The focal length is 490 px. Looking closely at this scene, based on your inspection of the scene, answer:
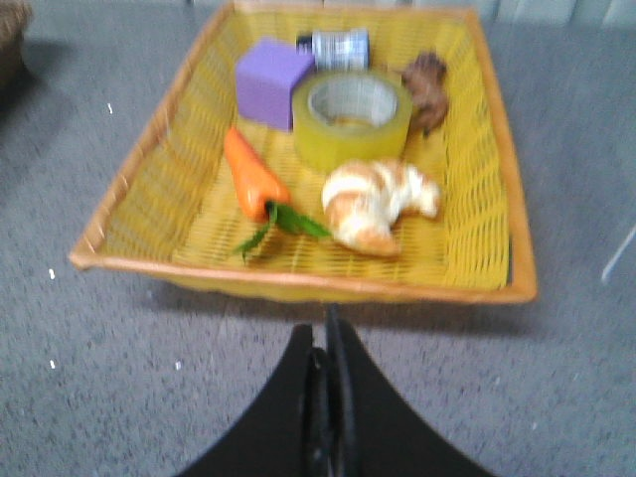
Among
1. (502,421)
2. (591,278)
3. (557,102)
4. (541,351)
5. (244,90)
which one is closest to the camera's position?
(502,421)

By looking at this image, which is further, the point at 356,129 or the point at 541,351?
the point at 356,129

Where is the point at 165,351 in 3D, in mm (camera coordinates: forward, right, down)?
(354, -108, 89)

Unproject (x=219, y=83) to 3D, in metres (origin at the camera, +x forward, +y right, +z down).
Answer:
(0.498, -0.097, -0.145)

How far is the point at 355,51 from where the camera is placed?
0.515 meters

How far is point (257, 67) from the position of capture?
0.462 meters

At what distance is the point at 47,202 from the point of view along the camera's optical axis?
0.448 meters

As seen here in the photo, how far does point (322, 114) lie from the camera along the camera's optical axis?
0.484m

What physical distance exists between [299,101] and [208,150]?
96mm

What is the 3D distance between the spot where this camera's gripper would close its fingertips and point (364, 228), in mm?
241

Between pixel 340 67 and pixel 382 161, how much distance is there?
0.174 meters

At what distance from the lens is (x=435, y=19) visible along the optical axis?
0.536 meters

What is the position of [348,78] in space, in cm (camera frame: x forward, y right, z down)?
(47.1, 3.2, -14.3)

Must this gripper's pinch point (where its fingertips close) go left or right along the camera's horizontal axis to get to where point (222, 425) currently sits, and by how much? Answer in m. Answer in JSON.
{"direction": "left", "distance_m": 0.063}

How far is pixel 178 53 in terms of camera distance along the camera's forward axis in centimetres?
60.7

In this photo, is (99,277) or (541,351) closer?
(541,351)

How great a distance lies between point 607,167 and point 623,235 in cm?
8.6

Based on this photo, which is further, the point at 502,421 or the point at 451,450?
the point at 502,421

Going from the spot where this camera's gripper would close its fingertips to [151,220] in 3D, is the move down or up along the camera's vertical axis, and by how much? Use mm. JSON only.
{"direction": "up", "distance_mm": 37}

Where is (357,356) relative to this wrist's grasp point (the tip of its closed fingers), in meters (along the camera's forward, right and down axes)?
(-0.022, 0.005, -0.007)

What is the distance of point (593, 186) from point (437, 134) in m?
0.149

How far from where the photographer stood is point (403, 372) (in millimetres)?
342

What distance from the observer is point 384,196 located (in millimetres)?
378

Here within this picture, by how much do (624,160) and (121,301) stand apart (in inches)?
18.73

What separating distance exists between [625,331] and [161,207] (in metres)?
0.359

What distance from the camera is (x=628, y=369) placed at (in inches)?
13.48

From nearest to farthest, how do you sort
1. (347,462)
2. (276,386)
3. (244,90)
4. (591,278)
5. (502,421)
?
(347,462) < (276,386) < (502,421) < (591,278) < (244,90)
